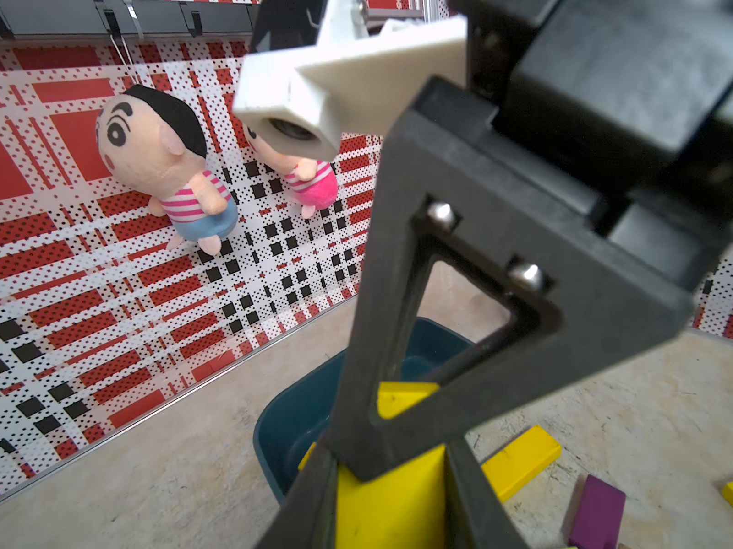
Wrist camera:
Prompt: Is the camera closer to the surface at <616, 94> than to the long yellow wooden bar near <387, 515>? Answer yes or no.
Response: yes

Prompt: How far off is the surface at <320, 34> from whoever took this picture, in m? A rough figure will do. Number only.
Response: 0.09

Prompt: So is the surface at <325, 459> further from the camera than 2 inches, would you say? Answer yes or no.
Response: yes

